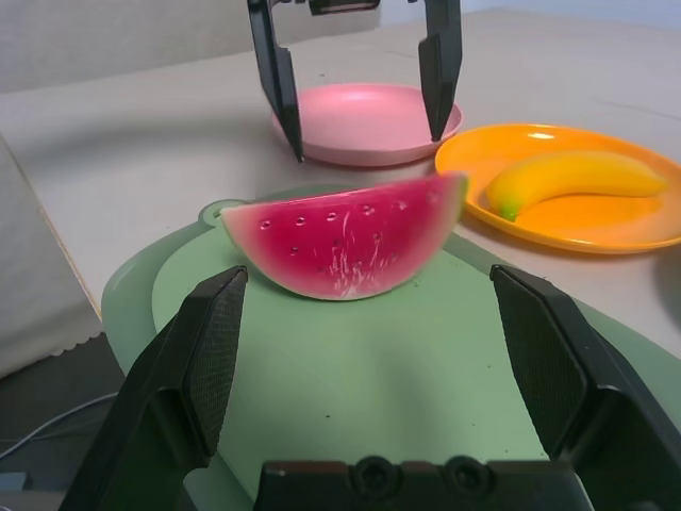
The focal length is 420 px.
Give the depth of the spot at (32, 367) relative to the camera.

It's roughly 1083 millimetres from the lens.

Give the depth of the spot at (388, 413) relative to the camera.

It's roughly 182 millimetres from the lens.

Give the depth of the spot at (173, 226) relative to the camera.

It's roughly 303 millimetres from the lens.

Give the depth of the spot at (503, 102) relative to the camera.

It's roughly 500 millimetres from the lens.

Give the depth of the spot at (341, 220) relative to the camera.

It's roughly 208 millimetres from the lens.

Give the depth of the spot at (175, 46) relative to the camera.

It's roughly 913 millimetres from the lens.

